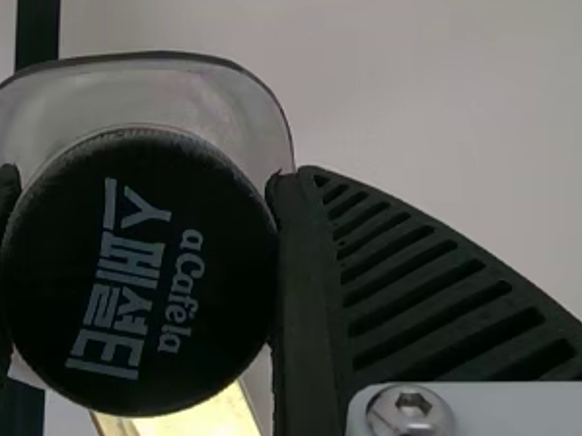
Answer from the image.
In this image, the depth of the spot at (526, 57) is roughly 14 inches.
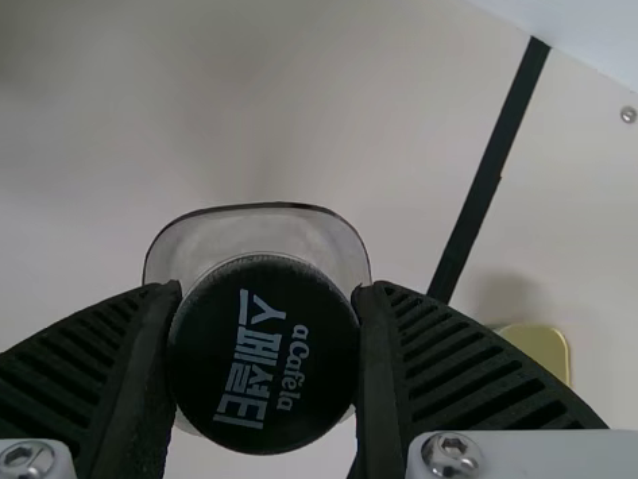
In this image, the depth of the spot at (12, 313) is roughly 13 inches.
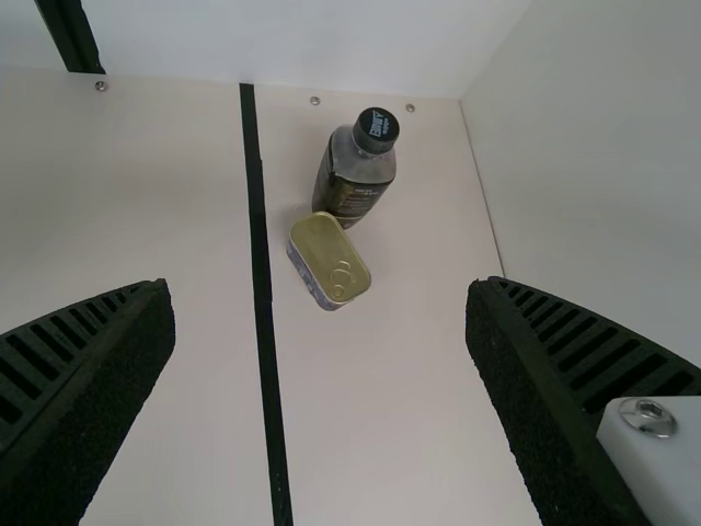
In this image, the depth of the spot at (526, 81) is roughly 20 inches.
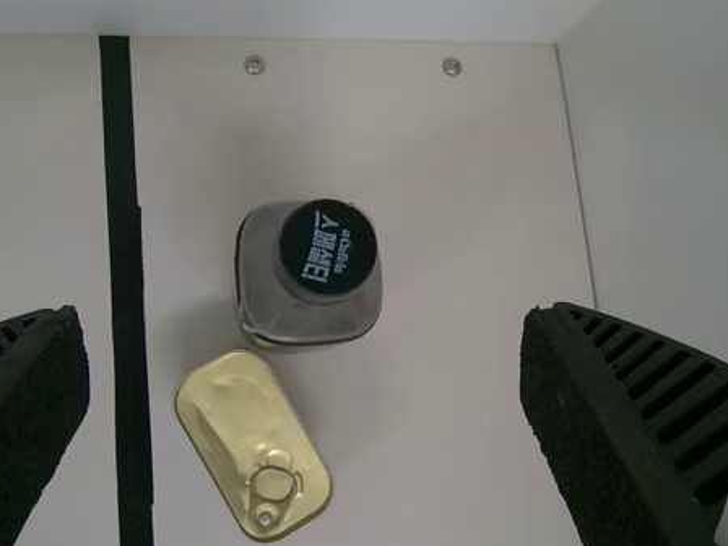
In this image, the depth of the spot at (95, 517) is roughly 14 inches.
